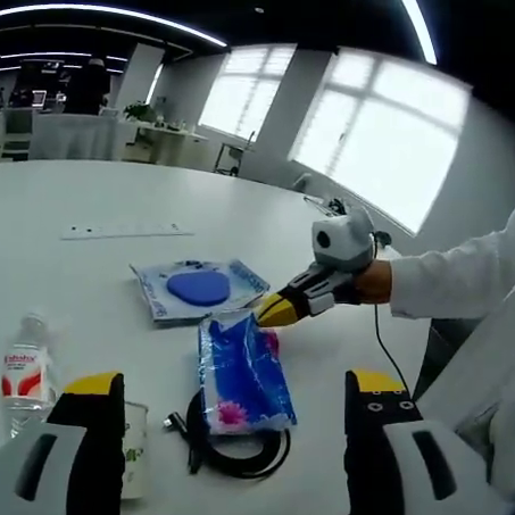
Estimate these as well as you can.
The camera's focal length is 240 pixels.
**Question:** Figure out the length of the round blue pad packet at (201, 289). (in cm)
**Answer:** Maybe 10.1 cm.

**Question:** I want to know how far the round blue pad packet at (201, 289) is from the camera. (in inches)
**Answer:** It's roughly 14.6 in from the lens.

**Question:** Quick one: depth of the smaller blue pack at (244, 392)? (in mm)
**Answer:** Close to 214 mm.

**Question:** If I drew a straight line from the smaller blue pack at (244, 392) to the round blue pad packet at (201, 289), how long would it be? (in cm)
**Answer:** Around 19.1 cm, point to point.

